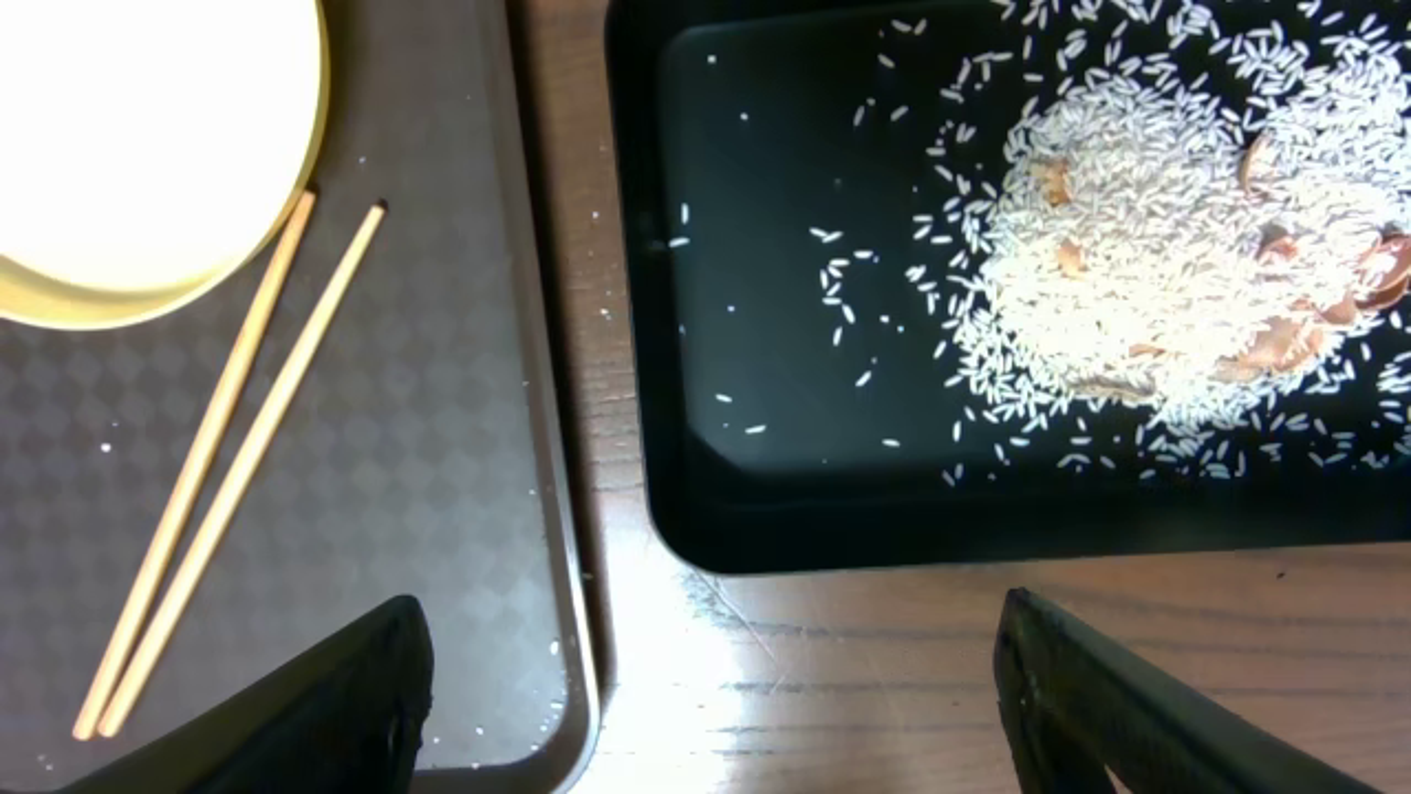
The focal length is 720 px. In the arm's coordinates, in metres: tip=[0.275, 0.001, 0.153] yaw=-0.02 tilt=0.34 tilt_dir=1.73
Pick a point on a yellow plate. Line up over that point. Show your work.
Yellow plate: at (164, 91)
Going straight down, the gripper lands at: (729, 447)
Error right in the image ≈ -0.203 m
Error up in the image ≈ 0.125 m
Image right, in the arm's axes = (cos(yaw), sin(yaw)) = (cos(-0.02), sin(-0.02)) = (1.000, -0.020)
Image up, in the arm's axes = (-sin(yaw), cos(yaw)) = (0.020, 1.000)
Move = error right × image right + error up × image up = -0.203 × (1.000, -0.020) + 0.125 × (0.020, 1.000) = (-0.201, 0.129) m
Goal = tip + move = (0.275, 0.001) + (-0.201, 0.129) = (0.074, 0.130) m
Length of the move = √((-0.201)² + 0.129²) = 0.239 m
Lined up before moving (within 0.02 m)? 0.239 ≥ 0.02, so no
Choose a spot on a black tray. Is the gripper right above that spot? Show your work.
Black tray: at (741, 78)
Going straight down, the gripper lands at: (729, 447)
Error right in the image ≈ 0.002 m
Error up in the image ≈ 0.126 m
Image right, in the arm's axes = (cos(yaw), sin(yaw)) = (cos(-0.02), sin(-0.02)) = (1.000, -0.020)
Image up, in the arm's axes = (-sin(yaw), cos(yaw)) = (0.020, 1.000)
Move = error right × image right + error up × image up = 0.002 × (1.000, -0.020) + 0.126 × (0.020, 1.000) = (0.005, 0.126) m
Goal = tip + move = (0.275, 0.001) + (0.005, 0.126) = (0.280, 0.127) m
Length of the move = √(0.005² + 0.126²) = 0.126 m
Lined up (within 0.02 m)? 0.126 ≥ 0.02, so no
